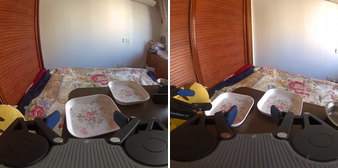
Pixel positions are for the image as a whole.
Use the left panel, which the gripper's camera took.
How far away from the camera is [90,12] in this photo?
1.529m

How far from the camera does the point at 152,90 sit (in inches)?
14.02

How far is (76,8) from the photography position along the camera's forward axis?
4.887 ft

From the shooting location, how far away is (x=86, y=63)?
2.032 m

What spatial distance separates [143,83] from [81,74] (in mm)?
756

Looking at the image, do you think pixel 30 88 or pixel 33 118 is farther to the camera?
pixel 30 88

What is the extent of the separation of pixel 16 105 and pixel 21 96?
0.311 feet

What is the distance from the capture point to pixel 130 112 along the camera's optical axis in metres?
0.258

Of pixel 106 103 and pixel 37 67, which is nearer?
pixel 106 103

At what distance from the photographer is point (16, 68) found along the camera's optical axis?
0.619 meters

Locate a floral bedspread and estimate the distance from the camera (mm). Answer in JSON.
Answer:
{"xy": [96, 77], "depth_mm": 1101}

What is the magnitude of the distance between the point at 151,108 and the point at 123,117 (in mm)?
243

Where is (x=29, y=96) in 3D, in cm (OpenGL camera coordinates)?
(-42.8, -9.5, -66.4)

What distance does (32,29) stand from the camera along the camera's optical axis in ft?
2.552

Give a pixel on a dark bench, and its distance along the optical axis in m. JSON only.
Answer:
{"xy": [157, 112], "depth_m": 0.240}

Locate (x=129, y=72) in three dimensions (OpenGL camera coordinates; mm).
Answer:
(613, 160, -1201)

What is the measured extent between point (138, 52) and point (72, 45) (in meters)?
1.468

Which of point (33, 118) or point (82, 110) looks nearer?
point (82, 110)

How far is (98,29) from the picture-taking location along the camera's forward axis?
169.4cm
